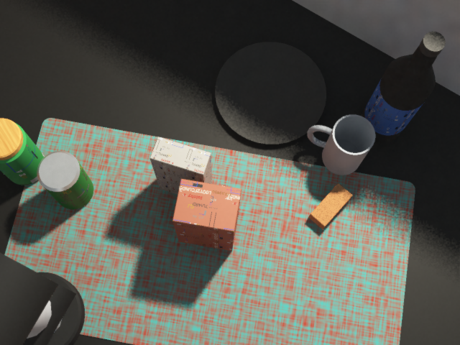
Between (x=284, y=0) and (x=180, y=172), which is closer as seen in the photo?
(x=180, y=172)

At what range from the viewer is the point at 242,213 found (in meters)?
1.107

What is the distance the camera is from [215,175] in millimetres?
1126

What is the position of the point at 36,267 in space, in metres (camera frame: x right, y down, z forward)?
(-0.320, 0.157, 1.075)

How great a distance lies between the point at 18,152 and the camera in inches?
39.22

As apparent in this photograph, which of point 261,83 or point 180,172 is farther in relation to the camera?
point 261,83

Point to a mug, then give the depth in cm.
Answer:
[349, 139], 113.5 cm

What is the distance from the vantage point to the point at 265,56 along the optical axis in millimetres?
1184

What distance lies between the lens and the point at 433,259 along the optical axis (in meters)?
1.090

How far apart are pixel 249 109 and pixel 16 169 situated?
0.409 meters

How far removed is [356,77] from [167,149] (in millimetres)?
417

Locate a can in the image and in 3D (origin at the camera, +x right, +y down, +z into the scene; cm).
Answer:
(65, 180), at (-25.1, 1.2, 99.3)

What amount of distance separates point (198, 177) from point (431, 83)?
14.66 inches

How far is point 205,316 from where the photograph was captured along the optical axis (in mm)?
1055

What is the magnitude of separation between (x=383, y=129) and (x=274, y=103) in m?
0.198

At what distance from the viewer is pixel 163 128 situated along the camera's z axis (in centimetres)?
115.1

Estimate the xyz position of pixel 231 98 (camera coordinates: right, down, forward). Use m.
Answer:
(0.002, -0.133, 1.159)

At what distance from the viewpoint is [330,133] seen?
1.052 metres
